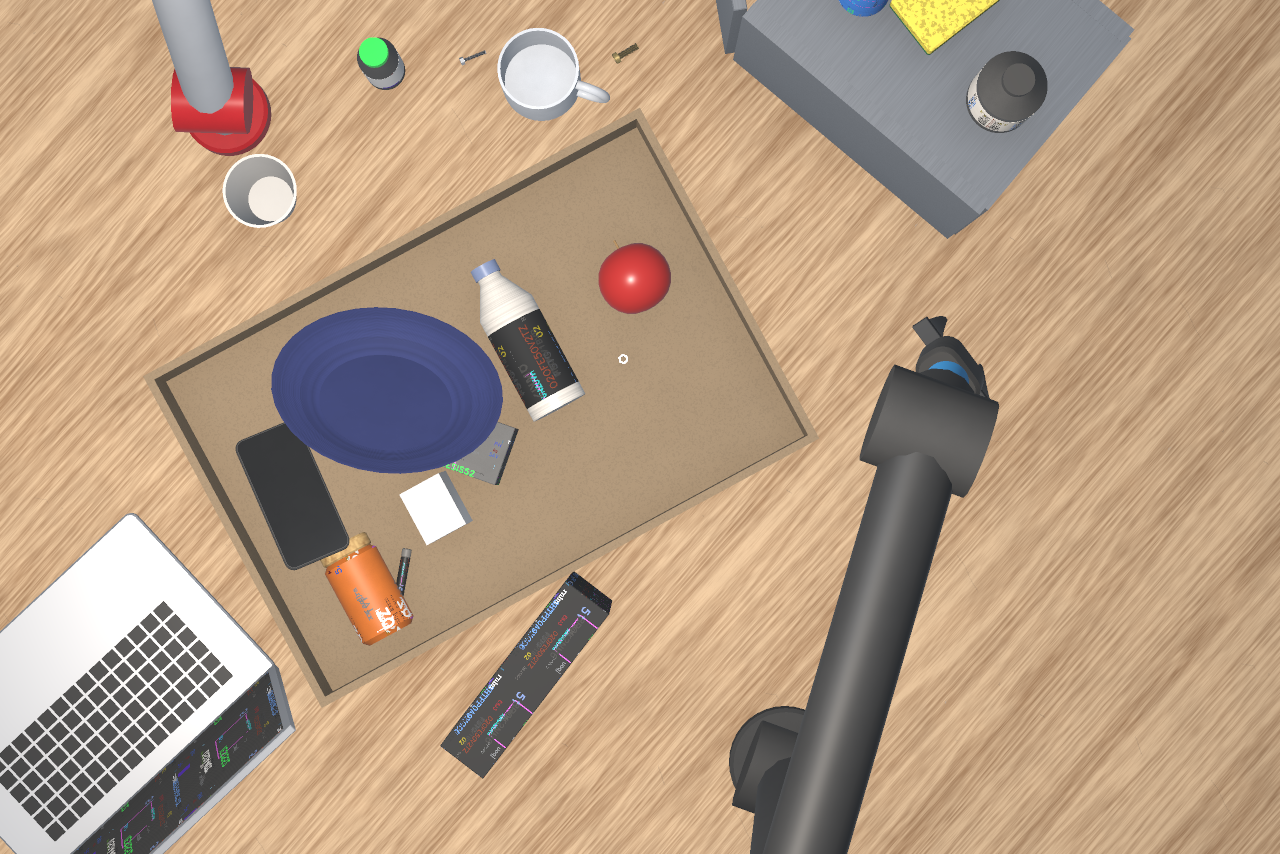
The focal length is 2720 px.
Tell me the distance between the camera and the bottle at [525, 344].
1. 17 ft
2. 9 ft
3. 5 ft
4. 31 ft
2
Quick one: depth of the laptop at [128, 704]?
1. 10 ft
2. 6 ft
1
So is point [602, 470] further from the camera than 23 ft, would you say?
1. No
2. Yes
1
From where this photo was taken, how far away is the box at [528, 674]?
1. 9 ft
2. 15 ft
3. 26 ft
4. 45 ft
1
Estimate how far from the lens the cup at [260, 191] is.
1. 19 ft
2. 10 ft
2
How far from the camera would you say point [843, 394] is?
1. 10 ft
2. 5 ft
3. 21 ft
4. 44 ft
1
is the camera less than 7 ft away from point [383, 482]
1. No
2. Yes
1
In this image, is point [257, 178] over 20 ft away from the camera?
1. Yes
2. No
2
